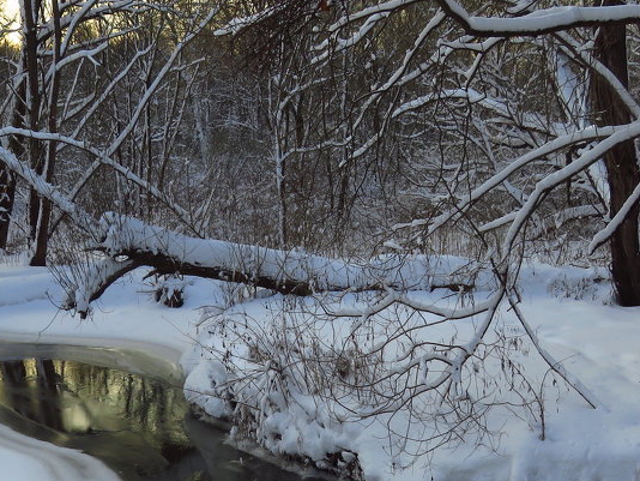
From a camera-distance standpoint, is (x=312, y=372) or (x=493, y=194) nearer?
(x=312, y=372)

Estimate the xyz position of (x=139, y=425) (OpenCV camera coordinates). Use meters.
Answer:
(-1.99, 2.04, 8.49)

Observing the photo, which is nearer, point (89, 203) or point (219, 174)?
point (89, 203)

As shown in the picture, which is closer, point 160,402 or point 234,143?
point 160,402

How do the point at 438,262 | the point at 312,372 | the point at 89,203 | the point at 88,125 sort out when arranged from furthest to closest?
the point at 88,125 > the point at 89,203 > the point at 438,262 > the point at 312,372

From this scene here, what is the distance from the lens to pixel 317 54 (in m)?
7.77

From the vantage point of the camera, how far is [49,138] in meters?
12.0

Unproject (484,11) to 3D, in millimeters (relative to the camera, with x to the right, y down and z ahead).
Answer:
(2154, -2962, 10764)

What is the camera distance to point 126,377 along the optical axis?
10.5 meters

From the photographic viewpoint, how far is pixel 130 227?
30.4 ft

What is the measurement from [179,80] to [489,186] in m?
15.0

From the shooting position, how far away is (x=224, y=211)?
2242 cm

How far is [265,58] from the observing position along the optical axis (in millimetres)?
5825

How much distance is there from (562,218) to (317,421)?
5111 mm

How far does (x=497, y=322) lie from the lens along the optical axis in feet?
28.6

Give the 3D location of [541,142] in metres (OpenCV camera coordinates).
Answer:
(2.85, -1.24, 10.44)

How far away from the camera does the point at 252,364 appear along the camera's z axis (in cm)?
843

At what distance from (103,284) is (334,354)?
3.46m

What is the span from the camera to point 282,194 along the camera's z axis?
16.1 metres

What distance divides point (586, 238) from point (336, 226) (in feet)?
15.1

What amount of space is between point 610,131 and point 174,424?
5.35 meters

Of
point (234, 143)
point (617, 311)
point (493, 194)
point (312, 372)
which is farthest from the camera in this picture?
point (234, 143)

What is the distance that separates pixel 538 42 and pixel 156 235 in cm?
493
